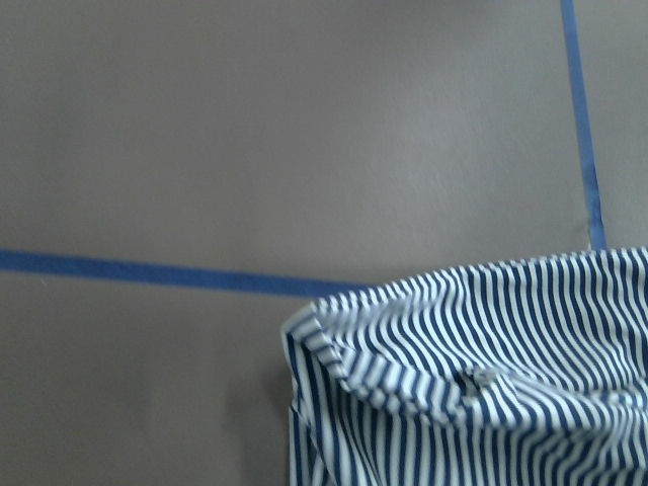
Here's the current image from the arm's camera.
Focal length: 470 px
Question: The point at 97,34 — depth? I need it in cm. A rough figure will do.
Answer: ~25 centimetres

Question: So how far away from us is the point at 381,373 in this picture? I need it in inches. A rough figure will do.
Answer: ~8 inches

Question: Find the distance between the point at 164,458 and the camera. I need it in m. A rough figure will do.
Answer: ~0.20 metres

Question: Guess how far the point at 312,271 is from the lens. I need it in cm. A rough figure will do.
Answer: ~24 centimetres

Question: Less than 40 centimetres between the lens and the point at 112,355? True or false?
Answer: True

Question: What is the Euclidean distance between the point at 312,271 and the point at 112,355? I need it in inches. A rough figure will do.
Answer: ~4 inches

